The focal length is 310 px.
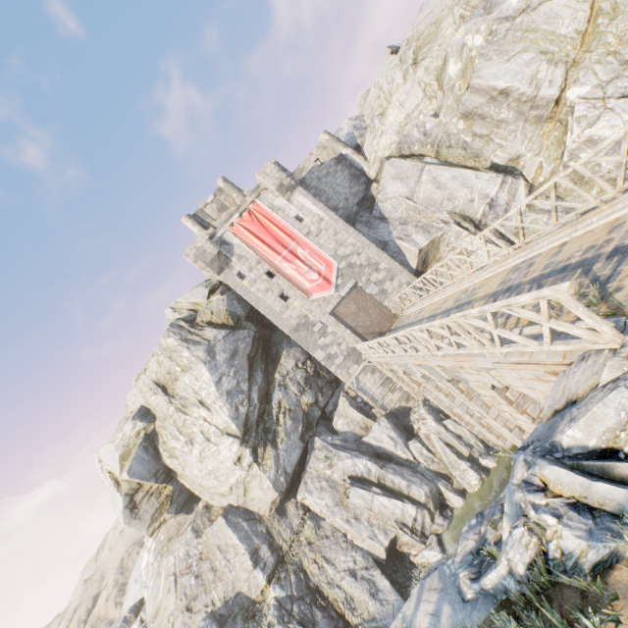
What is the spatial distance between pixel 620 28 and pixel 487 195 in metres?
8.58

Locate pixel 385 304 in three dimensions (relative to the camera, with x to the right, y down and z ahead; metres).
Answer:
(5.06, -0.66, 22.34)

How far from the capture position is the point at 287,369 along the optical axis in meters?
22.8

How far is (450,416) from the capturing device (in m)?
18.8

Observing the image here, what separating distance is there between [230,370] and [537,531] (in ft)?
67.3

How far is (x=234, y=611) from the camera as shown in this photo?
17891 mm

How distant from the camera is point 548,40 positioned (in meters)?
16.4

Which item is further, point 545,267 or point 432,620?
point 545,267

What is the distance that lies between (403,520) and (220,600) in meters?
11.9

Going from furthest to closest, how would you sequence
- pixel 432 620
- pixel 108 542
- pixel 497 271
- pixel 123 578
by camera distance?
pixel 108 542, pixel 123 578, pixel 497 271, pixel 432 620

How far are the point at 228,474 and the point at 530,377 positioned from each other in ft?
64.7

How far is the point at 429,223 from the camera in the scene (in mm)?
22766

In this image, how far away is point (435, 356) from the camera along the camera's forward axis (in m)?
9.50

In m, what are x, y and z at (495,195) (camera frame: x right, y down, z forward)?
(11.68, -7.63, 20.27)

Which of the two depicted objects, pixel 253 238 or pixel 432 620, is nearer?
pixel 432 620

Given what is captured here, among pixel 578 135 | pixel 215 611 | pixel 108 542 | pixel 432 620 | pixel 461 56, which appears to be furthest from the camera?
pixel 108 542

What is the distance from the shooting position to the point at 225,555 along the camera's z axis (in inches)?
778

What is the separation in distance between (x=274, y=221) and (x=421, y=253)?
35.9 feet

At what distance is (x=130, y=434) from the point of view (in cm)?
2411

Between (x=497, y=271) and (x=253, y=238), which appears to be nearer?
(x=497, y=271)

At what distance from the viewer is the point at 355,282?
74.1ft

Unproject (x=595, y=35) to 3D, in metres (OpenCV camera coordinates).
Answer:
(13.53, -13.39, 15.12)

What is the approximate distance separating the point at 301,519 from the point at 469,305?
1715cm
